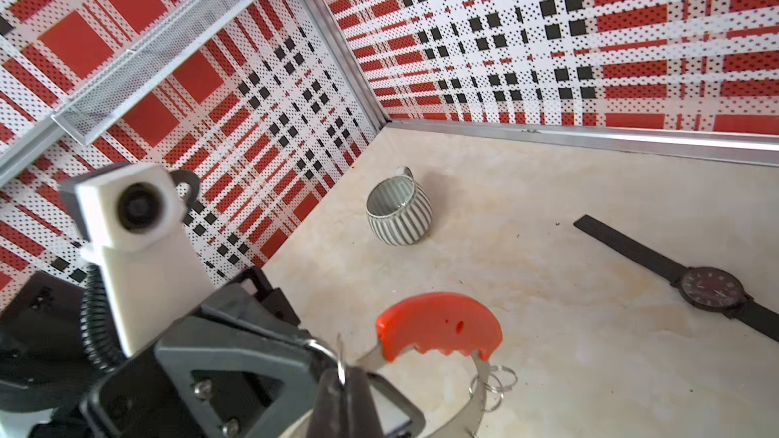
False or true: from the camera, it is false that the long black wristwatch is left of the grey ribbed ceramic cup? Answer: True.
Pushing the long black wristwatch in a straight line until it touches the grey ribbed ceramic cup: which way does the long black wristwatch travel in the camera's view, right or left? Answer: Left.
